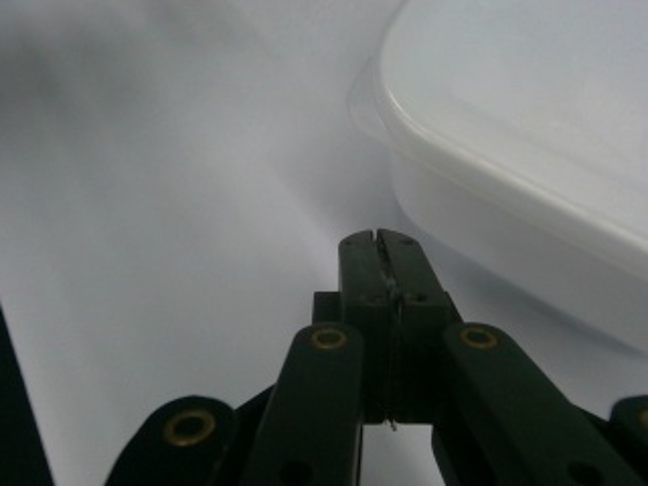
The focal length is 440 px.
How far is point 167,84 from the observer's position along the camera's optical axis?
201 mm

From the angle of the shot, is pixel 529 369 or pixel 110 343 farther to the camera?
pixel 110 343

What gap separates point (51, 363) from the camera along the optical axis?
16.0cm

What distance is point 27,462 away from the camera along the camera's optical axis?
21.4 centimetres

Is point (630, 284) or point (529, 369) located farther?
point (630, 284)

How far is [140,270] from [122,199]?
0.034 m

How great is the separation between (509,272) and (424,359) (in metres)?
0.082

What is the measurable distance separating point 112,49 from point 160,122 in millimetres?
55

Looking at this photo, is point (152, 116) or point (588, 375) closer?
point (588, 375)

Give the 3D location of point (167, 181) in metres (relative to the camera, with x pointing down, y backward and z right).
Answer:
(-0.025, -0.182, -0.064)

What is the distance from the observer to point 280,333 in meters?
0.152

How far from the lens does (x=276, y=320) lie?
0.154 m

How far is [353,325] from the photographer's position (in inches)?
3.21

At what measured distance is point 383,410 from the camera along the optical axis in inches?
3.17

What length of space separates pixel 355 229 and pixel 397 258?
0.065 metres

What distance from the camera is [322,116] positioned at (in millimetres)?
182

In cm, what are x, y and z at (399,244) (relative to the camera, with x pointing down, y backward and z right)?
(0.0, -11.2, 1.9)
